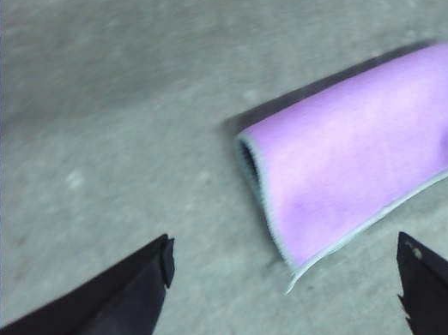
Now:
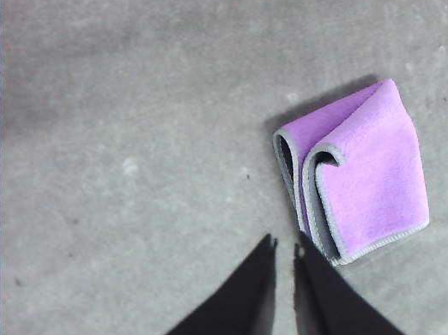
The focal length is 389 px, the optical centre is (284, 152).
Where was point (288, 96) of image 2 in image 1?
[247, 94]
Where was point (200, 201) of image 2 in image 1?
[156, 211]
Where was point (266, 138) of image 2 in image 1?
[226, 140]
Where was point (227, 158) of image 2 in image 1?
[182, 163]
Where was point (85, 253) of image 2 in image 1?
[33, 274]
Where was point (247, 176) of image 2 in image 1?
[207, 181]
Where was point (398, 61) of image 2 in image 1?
[364, 49]
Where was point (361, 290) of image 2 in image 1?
[339, 289]
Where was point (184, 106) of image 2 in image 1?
[131, 113]
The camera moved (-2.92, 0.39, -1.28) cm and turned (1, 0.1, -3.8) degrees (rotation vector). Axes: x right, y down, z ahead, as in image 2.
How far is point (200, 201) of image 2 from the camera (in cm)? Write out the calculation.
Same point in image 1: (156, 211)
Lens distortion: small
Without the rotation = (156, 211) rotated by (-1, -0.1, 3.8) degrees = (151, 209)
Parallax in x = 151 − 200 = -49 px
Pixels from centre = 151 − 284 = -133 px
Depth = (focal length × move right − pixels from centre × move ahead) / parallax = (389 × (-2.92) − (-133) × (-1.28)) / (-49) = (-1135.88 − 170.24) / (-49) = -1306.12 / (-49) = 26.7 cm
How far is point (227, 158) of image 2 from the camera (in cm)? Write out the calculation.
Same point in image 1: (182, 163)
Lens distortion: small
Without the rotation = (182, 163) rotated by (-1, -0.1, 3.8) degrees = (180, 163)
Parallax in x = 180 − 227 = -47 px
Pixels from centre = 180 − 284 = -104 px
Depth = (focal length × move right − pixels from centre × move ahead) / parallax = (389 × (-2.92) − (-104) × (-1.28)) / (-47) = (-1135.88 − 133.12) / (-47) = -1269 / (-47) = 27.0 cm
